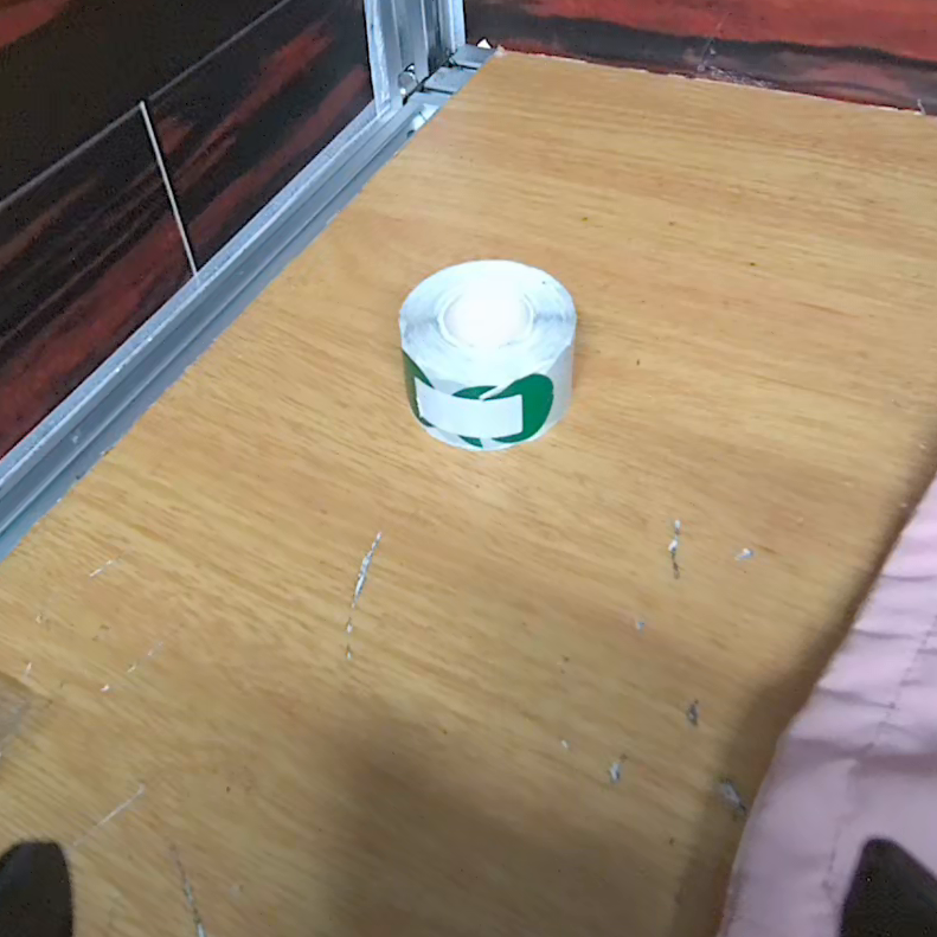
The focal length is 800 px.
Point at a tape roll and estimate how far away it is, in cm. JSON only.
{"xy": [485, 312], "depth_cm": 24.5}
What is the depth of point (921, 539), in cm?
20.9
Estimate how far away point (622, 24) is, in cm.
42.7
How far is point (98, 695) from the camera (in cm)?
20.1
